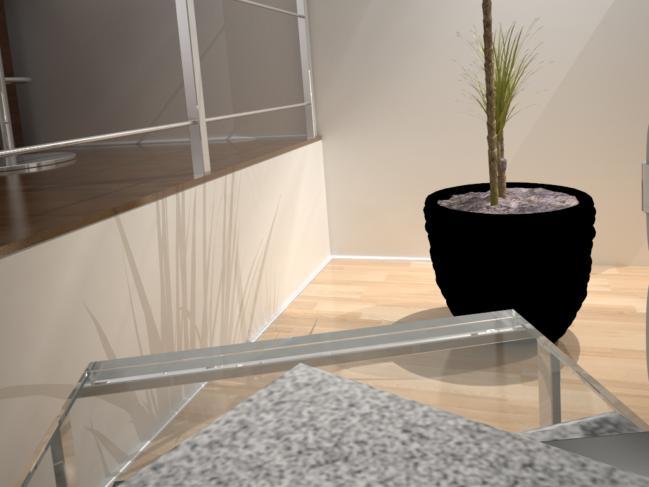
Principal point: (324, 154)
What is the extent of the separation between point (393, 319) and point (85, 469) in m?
1.19

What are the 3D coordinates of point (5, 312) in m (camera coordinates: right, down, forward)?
(-0.42, 0.21, 0.73)

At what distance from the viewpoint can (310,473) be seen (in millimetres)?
190

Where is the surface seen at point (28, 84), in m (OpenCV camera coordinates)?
(-1.25, -0.30, 2.35)

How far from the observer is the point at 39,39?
230 centimetres

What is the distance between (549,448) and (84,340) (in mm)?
826

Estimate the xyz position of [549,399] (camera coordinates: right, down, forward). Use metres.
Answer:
(0.16, 0.17, 0.39)

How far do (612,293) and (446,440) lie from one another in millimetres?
1553

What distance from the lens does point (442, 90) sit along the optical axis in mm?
1826

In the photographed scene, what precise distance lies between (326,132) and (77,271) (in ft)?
3.98

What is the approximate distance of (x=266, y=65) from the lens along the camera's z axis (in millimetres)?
2005

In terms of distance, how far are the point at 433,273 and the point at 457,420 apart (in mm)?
1630

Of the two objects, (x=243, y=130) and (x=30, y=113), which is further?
(x=30, y=113)

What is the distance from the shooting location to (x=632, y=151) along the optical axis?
168cm

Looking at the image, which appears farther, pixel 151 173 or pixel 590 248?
pixel 151 173

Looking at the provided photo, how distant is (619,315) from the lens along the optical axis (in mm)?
1395

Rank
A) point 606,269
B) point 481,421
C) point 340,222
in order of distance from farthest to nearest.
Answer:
point 340,222 > point 606,269 > point 481,421

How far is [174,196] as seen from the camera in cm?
110

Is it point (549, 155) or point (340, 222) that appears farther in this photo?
point (340, 222)

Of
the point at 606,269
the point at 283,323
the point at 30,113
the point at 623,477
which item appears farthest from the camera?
the point at 30,113

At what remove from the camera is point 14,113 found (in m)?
2.27

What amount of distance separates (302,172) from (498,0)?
82cm

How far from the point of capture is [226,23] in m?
2.03
